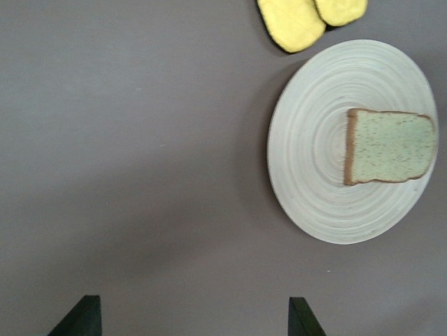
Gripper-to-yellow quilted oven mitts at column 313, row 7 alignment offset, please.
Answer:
Shift 14.1 cm right and 27.6 cm up.
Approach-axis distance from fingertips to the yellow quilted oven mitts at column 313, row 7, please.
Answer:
Approx. 28.9 cm.
